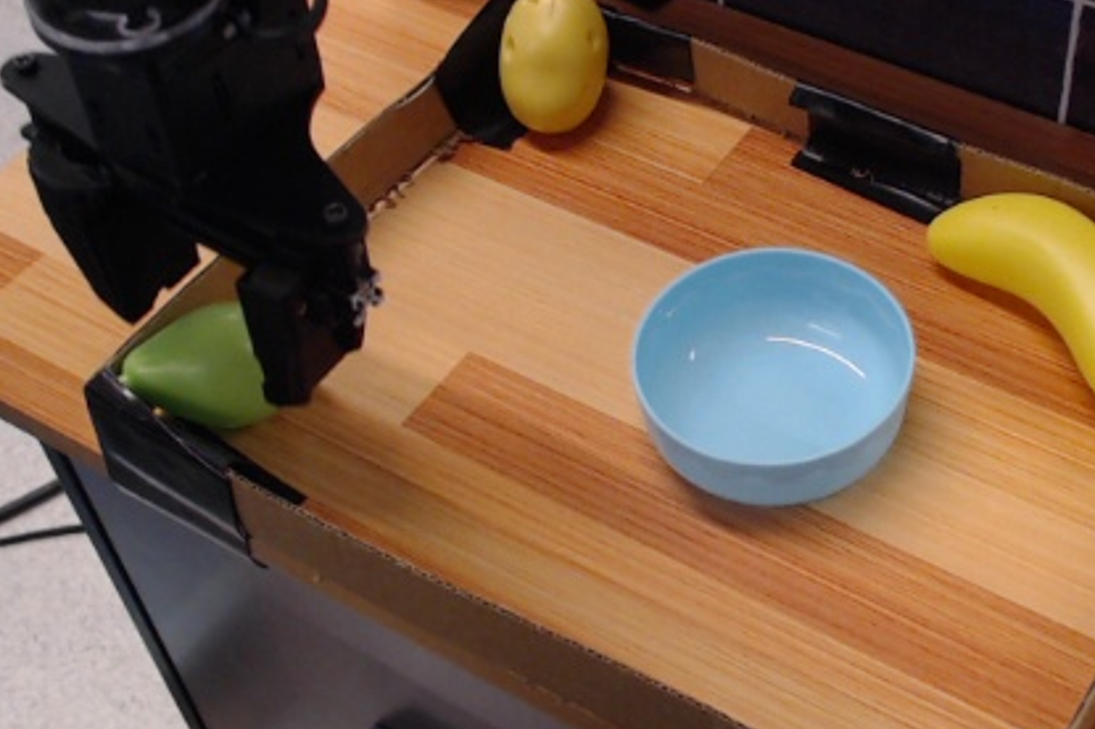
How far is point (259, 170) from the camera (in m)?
0.361
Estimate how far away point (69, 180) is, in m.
0.378
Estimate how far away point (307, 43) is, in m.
0.366
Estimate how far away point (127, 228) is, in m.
0.399
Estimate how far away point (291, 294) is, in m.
0.358
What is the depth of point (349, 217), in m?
0.353
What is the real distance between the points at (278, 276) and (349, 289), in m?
0.016
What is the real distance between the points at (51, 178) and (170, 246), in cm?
4.5
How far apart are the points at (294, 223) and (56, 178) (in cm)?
6.9
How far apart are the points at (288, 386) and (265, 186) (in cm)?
5.6
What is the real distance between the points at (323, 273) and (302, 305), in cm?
0.9
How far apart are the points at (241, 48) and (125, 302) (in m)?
0.100
